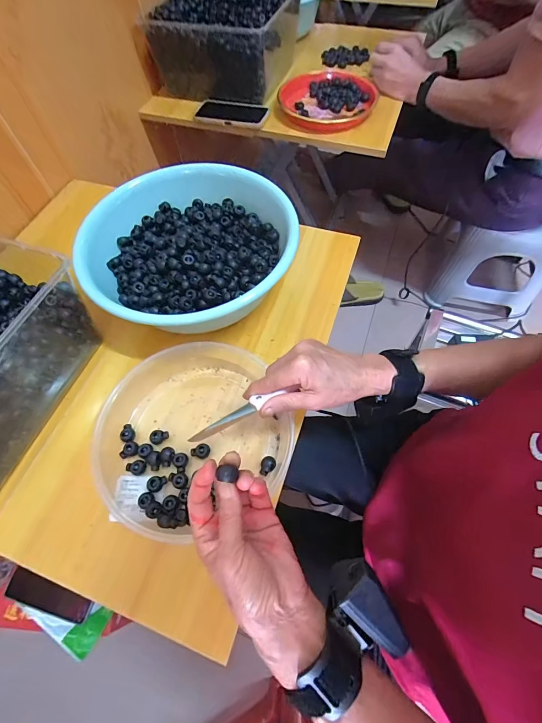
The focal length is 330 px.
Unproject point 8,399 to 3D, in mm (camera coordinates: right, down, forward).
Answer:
(-287, 41, 366)

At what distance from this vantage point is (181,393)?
44.7 centimetres

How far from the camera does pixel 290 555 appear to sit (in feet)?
0.857

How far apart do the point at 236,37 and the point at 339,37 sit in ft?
1.416

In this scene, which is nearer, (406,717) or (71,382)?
(406,717)

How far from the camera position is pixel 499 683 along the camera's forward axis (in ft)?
0.623

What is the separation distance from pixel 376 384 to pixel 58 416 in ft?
1.328

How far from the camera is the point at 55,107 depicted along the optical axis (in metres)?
0.612

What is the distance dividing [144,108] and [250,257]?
0.597 m

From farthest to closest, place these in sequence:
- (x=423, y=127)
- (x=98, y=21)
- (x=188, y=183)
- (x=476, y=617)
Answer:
(x=423, y=127)
(x=98, y=21)
(x=188, y=183)
(x=476, y=617)

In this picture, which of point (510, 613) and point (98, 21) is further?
point (98, 21)

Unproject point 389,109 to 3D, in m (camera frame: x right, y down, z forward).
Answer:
(0.277, -0.586, 0.779)

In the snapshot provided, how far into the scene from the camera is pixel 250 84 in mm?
711

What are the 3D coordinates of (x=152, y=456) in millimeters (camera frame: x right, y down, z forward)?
(-140, 112, 395)

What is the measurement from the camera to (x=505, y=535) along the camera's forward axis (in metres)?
0.209

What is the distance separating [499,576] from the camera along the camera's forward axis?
0.666 feet

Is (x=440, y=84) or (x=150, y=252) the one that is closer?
(x=150, y=252)

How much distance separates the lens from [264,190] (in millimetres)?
505

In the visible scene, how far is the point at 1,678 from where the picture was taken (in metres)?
0.715

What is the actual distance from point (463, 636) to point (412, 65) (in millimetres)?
979

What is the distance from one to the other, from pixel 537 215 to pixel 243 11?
0.810 metres

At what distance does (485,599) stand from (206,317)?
345 millimetres

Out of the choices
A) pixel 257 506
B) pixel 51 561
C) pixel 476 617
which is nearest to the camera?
pixel 476 617
